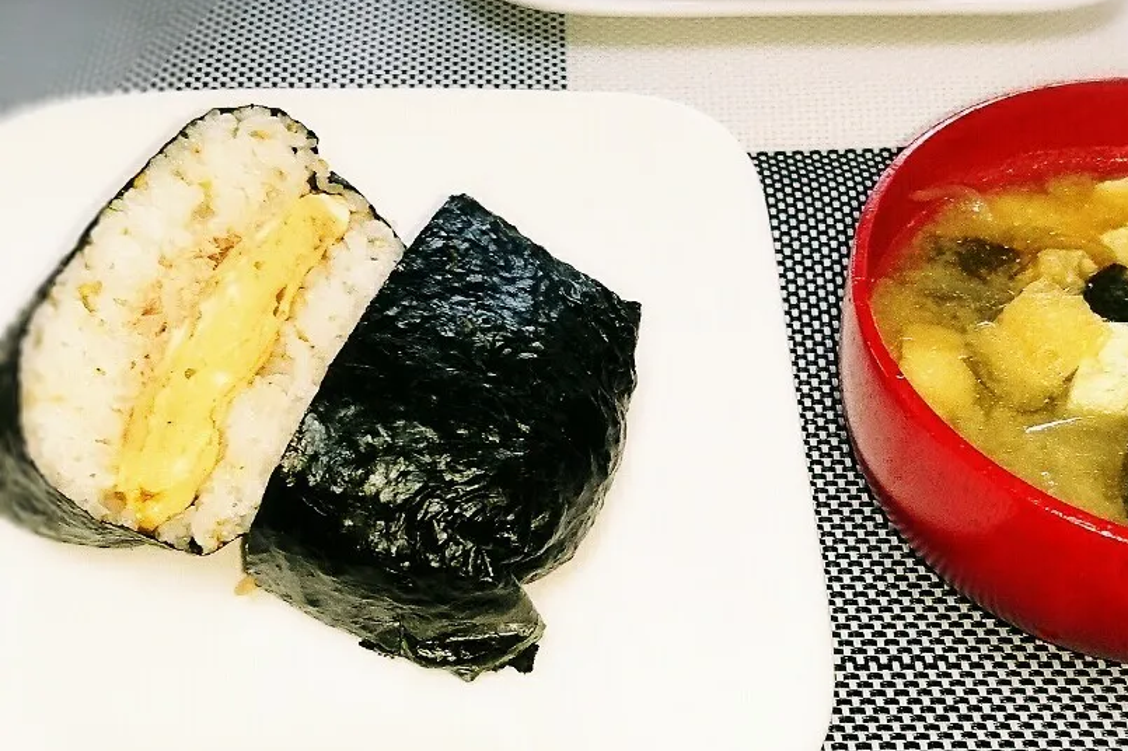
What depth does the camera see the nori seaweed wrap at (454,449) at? 14.2 inches
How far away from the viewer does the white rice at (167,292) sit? 14.9 inches
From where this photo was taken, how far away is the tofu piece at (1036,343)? 14.6 inches
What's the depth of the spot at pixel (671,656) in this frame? 14.2 inches
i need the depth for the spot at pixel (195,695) 13.9 inches
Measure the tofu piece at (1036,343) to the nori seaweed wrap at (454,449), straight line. 4.5 inches
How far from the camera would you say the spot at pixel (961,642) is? 15.4 inches
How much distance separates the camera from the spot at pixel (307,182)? 15.6 inches
